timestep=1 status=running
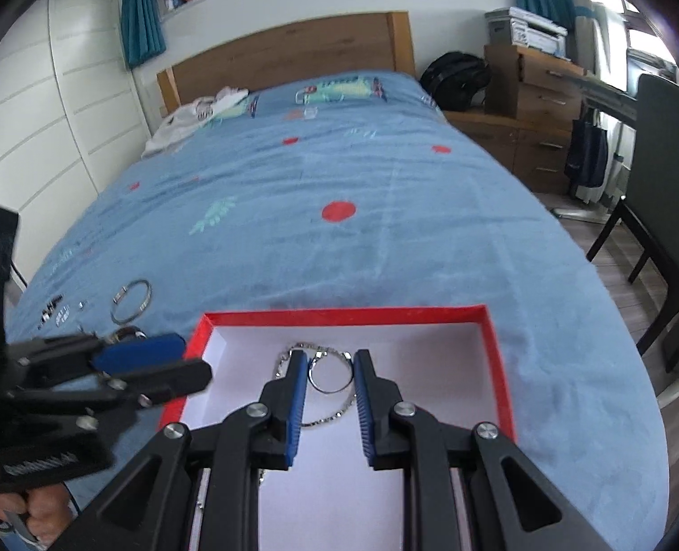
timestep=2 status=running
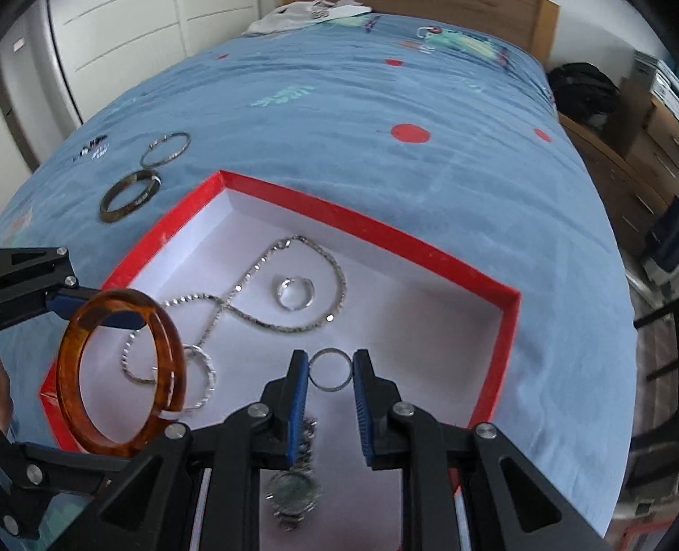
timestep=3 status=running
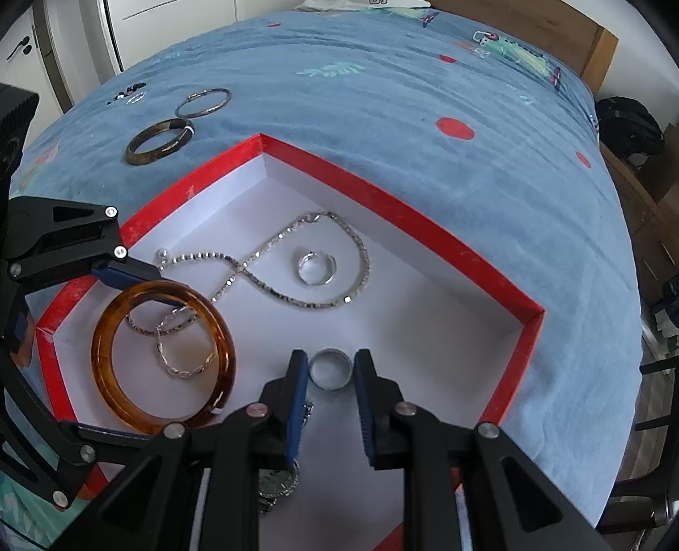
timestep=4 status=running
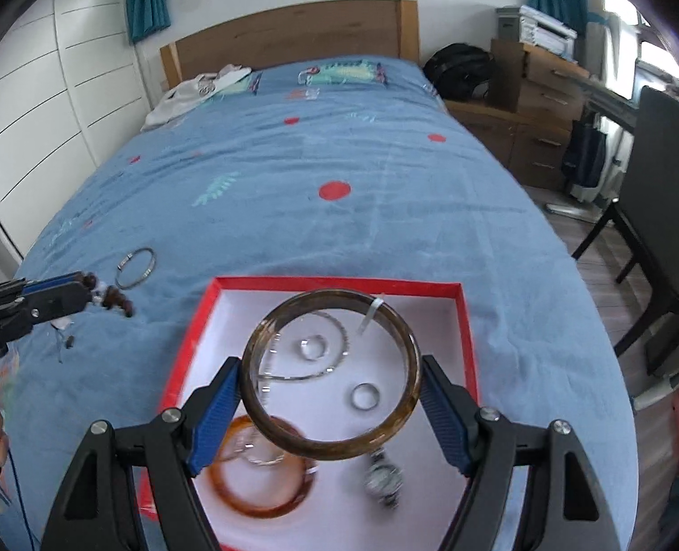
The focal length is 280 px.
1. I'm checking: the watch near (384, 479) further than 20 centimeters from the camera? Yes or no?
No.
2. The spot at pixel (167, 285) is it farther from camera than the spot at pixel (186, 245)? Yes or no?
No.
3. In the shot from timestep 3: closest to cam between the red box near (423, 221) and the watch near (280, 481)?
The watch.
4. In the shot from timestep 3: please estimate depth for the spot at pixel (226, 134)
21.0 centimeters.
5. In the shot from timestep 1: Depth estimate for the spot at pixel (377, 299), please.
22.0 centimeters.
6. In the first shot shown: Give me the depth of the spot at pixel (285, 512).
11.6 centimeters.
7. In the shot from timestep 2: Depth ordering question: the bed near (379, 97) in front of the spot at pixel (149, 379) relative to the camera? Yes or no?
No.
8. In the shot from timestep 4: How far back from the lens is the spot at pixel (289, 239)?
29.5 centimeters.
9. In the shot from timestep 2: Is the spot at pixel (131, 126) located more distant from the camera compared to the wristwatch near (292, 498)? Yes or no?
Yes.
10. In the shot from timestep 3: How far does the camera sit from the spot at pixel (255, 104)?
24.3 centimeters.
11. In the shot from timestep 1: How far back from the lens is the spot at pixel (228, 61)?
113.5 centimeters.
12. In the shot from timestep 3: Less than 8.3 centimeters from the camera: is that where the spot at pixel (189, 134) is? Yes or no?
No.
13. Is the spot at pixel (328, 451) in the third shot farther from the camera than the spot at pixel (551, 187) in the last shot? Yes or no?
No.
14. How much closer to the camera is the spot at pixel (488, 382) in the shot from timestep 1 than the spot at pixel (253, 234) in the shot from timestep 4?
16.7 centimeters.
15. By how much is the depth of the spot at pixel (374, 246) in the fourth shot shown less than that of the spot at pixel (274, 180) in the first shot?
17.1 centimeters.
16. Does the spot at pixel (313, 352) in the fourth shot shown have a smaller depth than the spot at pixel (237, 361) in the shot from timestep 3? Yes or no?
No.
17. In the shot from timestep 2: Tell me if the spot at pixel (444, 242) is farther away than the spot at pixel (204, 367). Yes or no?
Yes.
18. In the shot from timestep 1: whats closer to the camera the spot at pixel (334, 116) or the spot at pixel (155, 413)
The spot at pixel (155, 413).
